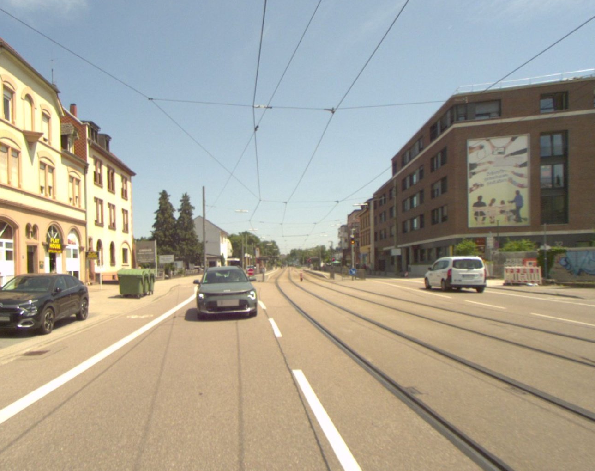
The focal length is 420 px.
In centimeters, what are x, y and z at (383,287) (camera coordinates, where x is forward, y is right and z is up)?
(2590, 456, -308)

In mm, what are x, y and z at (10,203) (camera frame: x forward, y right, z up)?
(19432, -15001, 1800)

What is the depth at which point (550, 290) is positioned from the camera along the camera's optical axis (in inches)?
898

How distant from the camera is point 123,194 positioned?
38561 mm

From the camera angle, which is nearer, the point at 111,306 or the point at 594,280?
the point at 111,306

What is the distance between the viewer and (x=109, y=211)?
34957 mm

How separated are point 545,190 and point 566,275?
19477 mm

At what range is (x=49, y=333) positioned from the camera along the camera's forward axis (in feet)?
31.4

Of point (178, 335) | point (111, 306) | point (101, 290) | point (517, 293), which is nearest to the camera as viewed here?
point (178, 335)

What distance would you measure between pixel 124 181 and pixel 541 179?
38.7 metres

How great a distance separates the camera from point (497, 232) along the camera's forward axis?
146 feet

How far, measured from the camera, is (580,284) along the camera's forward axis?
25.1 meters

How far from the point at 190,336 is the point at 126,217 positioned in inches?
1312

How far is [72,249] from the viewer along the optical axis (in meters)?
27.3

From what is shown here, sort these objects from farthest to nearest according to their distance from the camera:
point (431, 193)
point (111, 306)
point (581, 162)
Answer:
point (431, 193) > point (581, 162) > point (111, 306)

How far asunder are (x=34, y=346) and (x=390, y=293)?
16174mm

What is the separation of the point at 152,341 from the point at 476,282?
17.1m

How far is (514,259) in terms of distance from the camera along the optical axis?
35860 mm

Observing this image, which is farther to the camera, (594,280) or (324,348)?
(594,280)

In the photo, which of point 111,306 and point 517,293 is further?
point 517,293

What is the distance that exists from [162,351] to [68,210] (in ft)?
75.4

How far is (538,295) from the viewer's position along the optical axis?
21021 millimetres

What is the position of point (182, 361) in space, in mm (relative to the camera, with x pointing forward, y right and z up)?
(7196, -2124, -2274)
